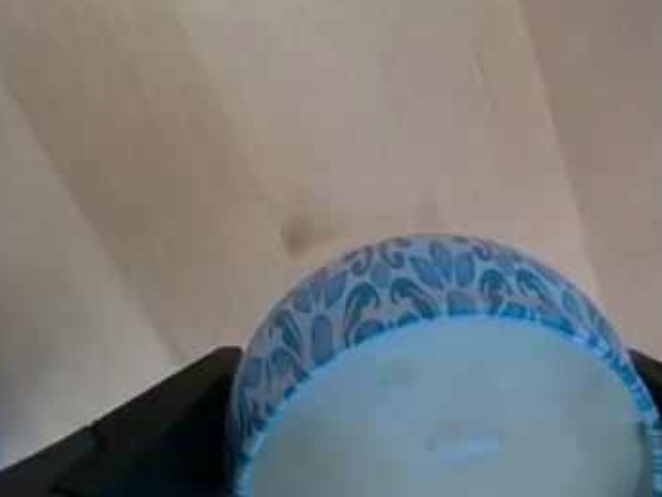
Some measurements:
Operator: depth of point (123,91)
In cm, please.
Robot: 17.3 centimetres.
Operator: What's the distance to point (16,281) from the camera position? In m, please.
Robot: 0.181 metres.
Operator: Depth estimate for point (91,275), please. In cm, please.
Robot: 18.5 centimetres.
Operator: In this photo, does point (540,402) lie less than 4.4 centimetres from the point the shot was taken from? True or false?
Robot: False.
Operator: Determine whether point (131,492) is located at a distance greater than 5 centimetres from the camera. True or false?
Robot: True.
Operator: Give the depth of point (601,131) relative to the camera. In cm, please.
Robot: 20.5 centimetres.
